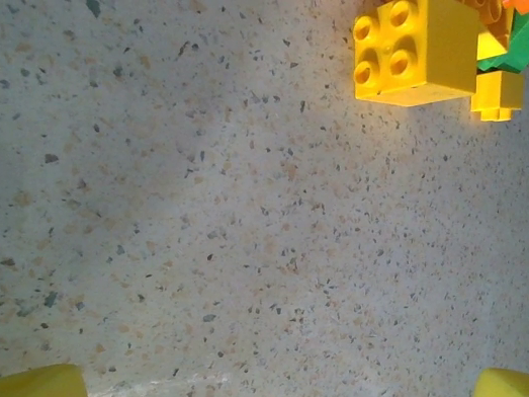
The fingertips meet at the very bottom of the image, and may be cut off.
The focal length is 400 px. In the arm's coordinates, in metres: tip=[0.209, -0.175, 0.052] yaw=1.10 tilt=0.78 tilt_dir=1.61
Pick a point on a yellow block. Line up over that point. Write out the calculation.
Yellow block: at (415, 45)
Going straight down, the gripper lands at: (191, 338)
Offset right in the image ~ 0.073 m
Offset up in the image ~ 0.097 m
Image right, in the arm's axes = (cos(yaw), sin(yaw)) = (cos(1.10), sin(1.10)) = (0.454, 0.891)
Image up, in the arm's axes = (-sin(yaw), cos(yaw)) = (-0.891, 0.454)
Move = offset right * image right + offset up * image up = 0.073 * (0.454, 0.891) + 0.097 * (-0.891, 0.454) = (-0.053, 0.109) m
Goal = tip + move = (0.209, -0.175) + (-0.053, 0.109) = (0.156, -0.066) m
Length of the move = sqrt((-0.053)**2 + 0.109**2) = 0.121 m
Lined up already (within 0.02 m)? 0.121 >= 0.02, so no
